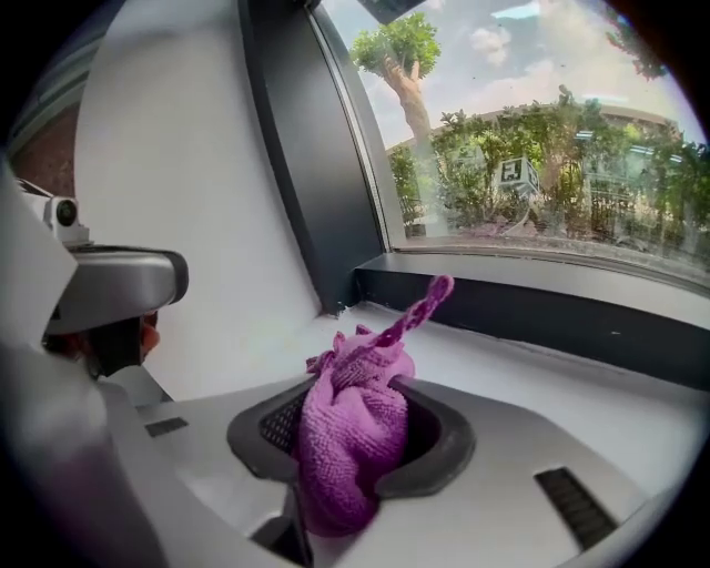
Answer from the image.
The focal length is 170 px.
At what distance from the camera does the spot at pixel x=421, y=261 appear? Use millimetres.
approximately 187 millimetres

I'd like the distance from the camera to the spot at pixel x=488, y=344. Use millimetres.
approximately 117 millimetres

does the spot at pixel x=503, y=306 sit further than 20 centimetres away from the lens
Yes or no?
no

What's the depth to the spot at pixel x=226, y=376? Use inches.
approximately 6.7 inches

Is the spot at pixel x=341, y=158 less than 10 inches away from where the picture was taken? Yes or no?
yes

